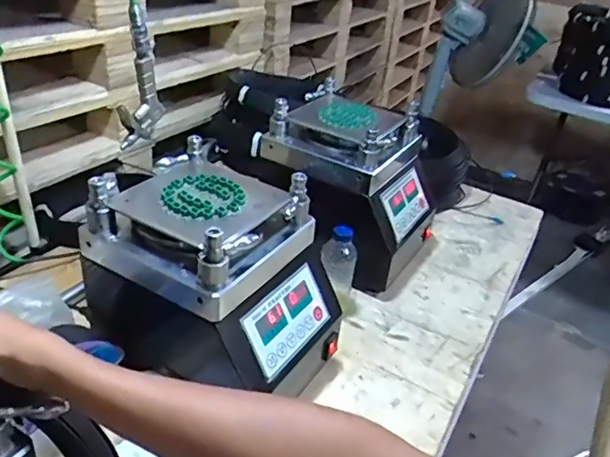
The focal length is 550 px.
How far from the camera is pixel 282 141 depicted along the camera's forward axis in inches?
39.06

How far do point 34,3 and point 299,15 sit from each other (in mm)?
1365

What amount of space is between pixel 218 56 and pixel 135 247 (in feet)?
3.063

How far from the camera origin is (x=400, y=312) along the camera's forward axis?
39.22 inches

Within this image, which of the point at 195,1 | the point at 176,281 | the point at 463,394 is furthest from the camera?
the point at 195,1

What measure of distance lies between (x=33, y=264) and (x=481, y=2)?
2236mm

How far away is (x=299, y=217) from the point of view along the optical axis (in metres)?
0.757

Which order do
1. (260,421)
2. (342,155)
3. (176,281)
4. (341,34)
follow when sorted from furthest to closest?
(341,34) → (342,155) → (176,281) → (260,421)

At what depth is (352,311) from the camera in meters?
0.977

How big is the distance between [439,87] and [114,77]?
1.610m

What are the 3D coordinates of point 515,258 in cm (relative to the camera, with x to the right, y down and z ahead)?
(45.8, 6.5, 120.3)

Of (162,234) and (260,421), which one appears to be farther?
(162,234)

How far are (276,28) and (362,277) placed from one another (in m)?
1.018

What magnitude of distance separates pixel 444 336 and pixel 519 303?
156.5 cm

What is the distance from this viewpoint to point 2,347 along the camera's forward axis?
379 millimetres

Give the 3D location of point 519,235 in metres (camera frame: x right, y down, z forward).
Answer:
(0.501, 0.016, 1.294)

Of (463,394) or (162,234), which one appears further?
(463,394)

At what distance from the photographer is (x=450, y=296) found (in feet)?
3.528

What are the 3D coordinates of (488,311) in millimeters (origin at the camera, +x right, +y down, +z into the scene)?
(341, 154, 1028)

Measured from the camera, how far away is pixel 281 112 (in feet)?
3.210

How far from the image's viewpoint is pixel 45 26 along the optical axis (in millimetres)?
1125

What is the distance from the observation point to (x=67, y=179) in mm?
1155
